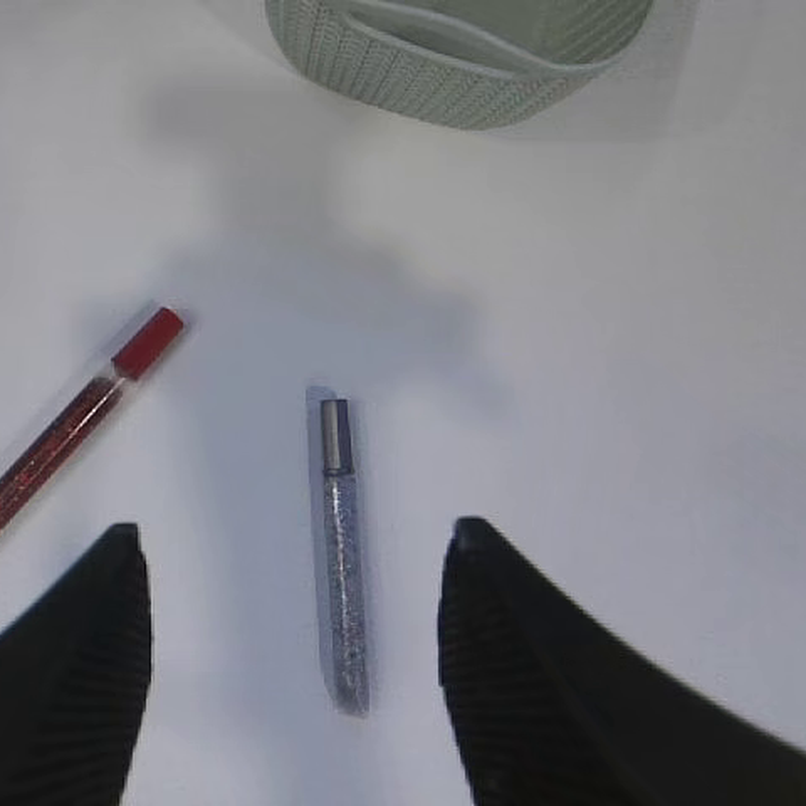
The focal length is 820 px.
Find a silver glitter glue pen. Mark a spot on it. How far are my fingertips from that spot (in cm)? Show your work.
Where the fingertips would meet: at (292, 543), depth ≈ 12.1 cm
Silver glitter glue pen: at (340, 477), depth ≈ 34.8 cm
Ahead = object depth - fingertip depth = 34.8 - 12.1 = 22.7 cm
Right of the fingertips ≈ 1.8 cm
Down from the fingertips ≈ 2.0 cm
Distance = √(ahead² + right² + down²) = √(22.7² + 1.8² + 2.0²) = 22.9 cm
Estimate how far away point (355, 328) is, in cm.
36.9
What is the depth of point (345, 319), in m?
0.37
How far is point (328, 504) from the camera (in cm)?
34.9
